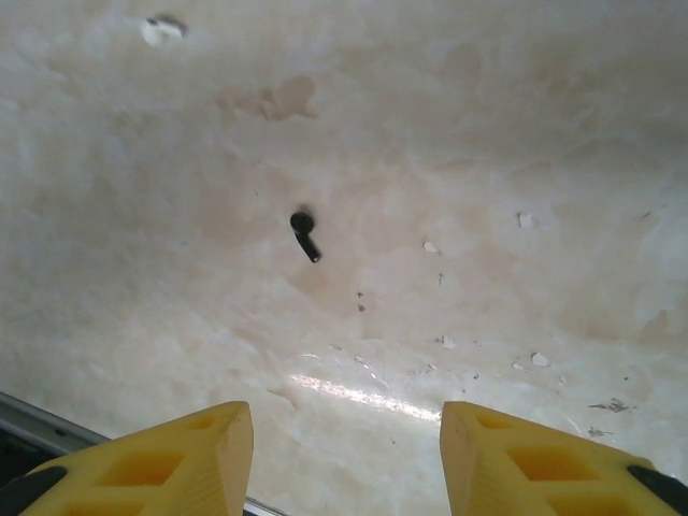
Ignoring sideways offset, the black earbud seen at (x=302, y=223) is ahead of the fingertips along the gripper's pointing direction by 18.0 centimetres.
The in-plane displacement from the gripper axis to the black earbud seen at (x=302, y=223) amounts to 2.6 centimetres to the left and 2.0 centimetres down.
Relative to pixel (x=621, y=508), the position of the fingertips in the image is higher.
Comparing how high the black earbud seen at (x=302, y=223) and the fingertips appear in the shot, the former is higher.
